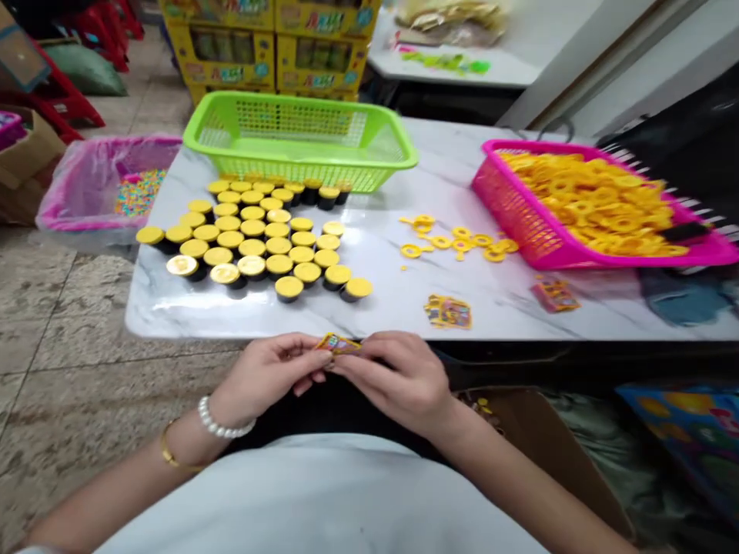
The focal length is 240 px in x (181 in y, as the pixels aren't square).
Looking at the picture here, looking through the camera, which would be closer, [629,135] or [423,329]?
[423,329]

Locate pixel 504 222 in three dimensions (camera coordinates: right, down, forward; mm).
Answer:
(220, -126, 492)

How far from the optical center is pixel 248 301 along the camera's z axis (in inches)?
10.80

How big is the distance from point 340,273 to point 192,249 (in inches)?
7.12

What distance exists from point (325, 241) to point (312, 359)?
186mm

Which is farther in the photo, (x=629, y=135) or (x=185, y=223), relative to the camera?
(x=629, y=135)

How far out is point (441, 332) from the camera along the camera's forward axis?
34.1cm

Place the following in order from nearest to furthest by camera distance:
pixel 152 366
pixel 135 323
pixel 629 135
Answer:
1. pixel 135 323
2. pixel 629 135
3. pixel 152 366

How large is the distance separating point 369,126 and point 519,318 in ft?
1.740

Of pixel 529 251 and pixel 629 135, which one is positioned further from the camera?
pixel 629 135

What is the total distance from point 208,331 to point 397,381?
0.209m

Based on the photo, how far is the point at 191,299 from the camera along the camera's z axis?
25.0 centimetres

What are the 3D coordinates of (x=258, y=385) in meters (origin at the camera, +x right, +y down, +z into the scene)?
(-0.097, 0.126, 0.193)

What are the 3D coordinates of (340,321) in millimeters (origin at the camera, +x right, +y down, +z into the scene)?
(-39, 73, 300)

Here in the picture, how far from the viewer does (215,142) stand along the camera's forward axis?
1.346 ft

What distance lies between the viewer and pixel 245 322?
0.853ft

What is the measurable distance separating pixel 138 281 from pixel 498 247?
1.763ft

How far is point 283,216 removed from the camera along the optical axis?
30.8 centimetres

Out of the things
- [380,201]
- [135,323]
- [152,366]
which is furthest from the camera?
[152,366]

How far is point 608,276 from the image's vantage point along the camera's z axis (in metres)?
0.526

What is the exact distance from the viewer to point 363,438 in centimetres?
31.4

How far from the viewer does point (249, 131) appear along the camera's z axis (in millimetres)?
441

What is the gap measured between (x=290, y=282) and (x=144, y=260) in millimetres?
208
